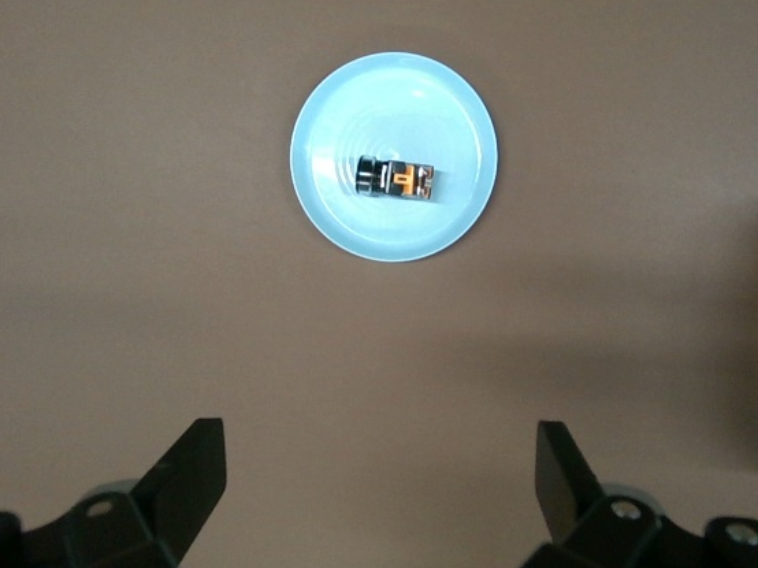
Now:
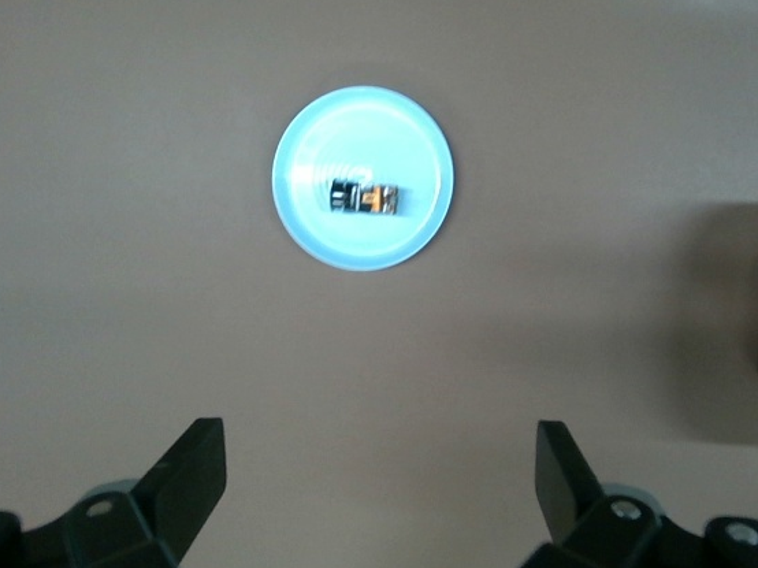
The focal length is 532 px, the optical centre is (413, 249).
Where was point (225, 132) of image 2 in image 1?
[237, 99]
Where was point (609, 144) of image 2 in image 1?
[675, 129]
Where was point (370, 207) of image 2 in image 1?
[401, 189]
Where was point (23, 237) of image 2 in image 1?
[4, 210]
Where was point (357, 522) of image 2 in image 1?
[369, 548]
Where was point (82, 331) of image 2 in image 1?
[66, 320]
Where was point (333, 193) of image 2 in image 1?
[359, 173]
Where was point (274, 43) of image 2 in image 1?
[298, 0]
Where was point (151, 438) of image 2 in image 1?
[139, 444]
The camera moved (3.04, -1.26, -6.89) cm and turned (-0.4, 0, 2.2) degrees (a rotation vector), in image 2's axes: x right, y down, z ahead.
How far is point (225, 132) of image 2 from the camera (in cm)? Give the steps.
Match in image 1: (237, 99)
Lens distortion: small
Without the rotation = (237, 99) rotated by (0.4, 0, -2.2) degrees = (231, 102)
Disparity in y = 102 - 132 = -30 px
Pixels from centre = 102 - 249 = -147 px
Depth = (focal length * move down - pixels from centre * move ahead) / disparity = (532 * (-1.26) - (-147) * (-6.89)) / (-30) = (-670.32 - 1012.83) / (-30) = -1683.15 / (-30) = 56.1 cm
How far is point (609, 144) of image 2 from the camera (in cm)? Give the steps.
Match in image 1: (675, 129)
Lens distortion: small
Without the rotation = (675, 129) rotated by (0.4, 0, -2.2) degrees = (671, 115)
Disparity in x = 671 - 609 = 62 px
Pixels from centre = 671 - 413 = 258 px
Depth = (focal length * move right - pixels from centre * move ahead) / disparity = (532 * 3.04 - 258 * (-6.89)) / 62 = (1617.28 - (-1777.62)) / 62 = 3394.9 / 62 = 54.8 cm
